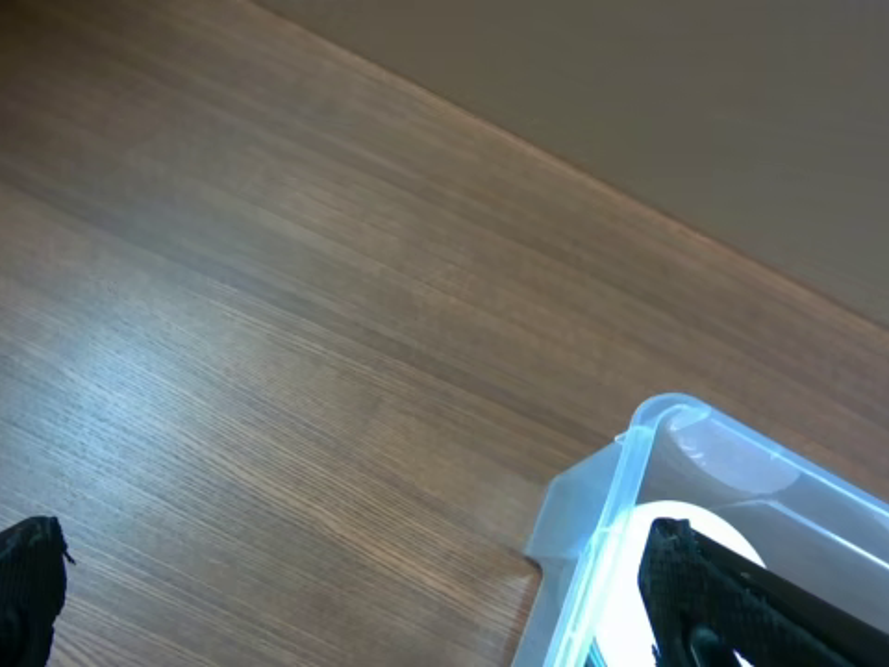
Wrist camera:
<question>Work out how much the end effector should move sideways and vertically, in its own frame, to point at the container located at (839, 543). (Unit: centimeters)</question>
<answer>Right: 27.4 cm; down: 18.2 cm.</answer>
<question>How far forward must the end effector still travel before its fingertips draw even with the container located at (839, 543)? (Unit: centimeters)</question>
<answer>18.0 cm.</answer>
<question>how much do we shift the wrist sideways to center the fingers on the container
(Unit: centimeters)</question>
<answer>Right: 27.4 cm.</answer>
